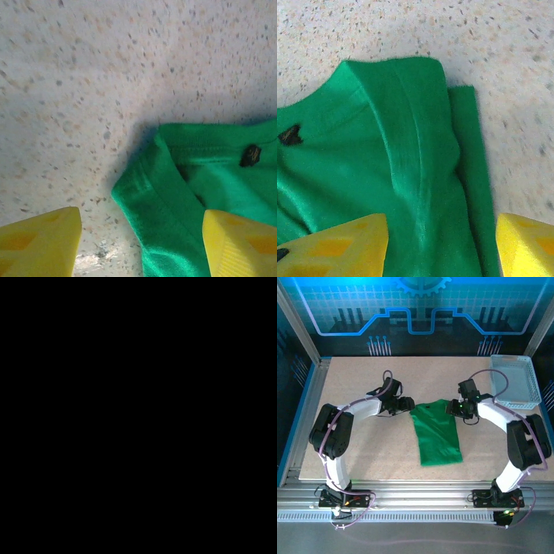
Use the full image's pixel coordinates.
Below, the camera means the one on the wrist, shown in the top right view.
> Compute the lateral displacement of the t-shirt at (396, 173) from the center of the fingertips. A rough figure will do.
Close to 23 mm to the left.
> How far above or below the gripper's pointing line does the t-shirt at (396, 173) sit in the in-hand camera? A rough figure will do.
Offset is 6 mm up.
> In this picture, how far from the camera is the t-shirt at (396, 173)? A rough figure will do.
Its depth is about 116 mm.
